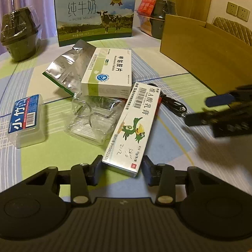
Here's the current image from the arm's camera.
**Question:** What depth would a depth sensor at the camera report for the milk carton at (95,19)? Tell me briefly.
**Answer:** The depth of the milk carton at (95,19) is 37.5cm.

**Question:** The long white ointment box at (132,126) closer than the surface at (22,62)?
**Answer:** yes

**Question:** checking depth order, the surface at (147,19) or the surface at (216,39) nearer the camera? Answer in a sentence.
**Answer:** In the depth comparison of the surface at (147,19) and the surface at (216,39), the closer one is the surface at (216,39).

**Question:** How much depth separates the surface at (43,176) from the surface at (190,71)? Answer in a sentence.
**Answer:** Relative to the camera, the surface at (190,71) is deeper than the surface at (43,176) by 24.8cm.

**Question:** Compute the norm of the vector from the milk carton at (95,19) to the long white ointment box at (132,126). Answer in a sentence.
**Answer:** distance from the milk carton at (95,19) to the long white ointment box at (132,126) is roughly 42.0cm

**Question:** Need depth of the surface at (71,27) from the camera. Answer in a sentence.
**Answer:** The camera sees the surface at (71,27) at a depth of 36.2cm.

**Question:** Is the surface at (36,57) nearer than 50cm to the camera or not?
**Answer:** yes

